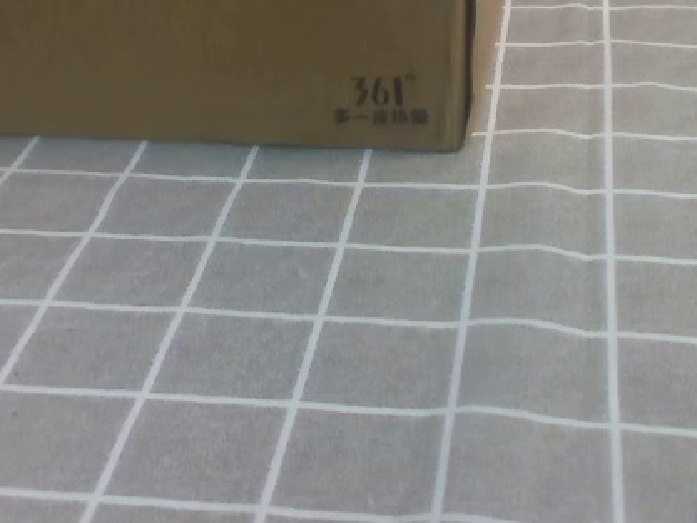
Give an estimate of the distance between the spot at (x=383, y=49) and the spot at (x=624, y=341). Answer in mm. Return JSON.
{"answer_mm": 143}
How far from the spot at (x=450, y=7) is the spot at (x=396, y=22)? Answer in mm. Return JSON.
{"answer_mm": 21}
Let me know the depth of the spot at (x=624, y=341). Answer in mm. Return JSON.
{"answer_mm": 314}
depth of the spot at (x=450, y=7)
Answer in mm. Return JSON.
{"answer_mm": 362}
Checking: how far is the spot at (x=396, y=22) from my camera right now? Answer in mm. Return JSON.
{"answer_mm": 369}
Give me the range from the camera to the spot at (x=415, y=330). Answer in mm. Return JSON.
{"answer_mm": 326}
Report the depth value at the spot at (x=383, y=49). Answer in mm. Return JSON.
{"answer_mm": 378}
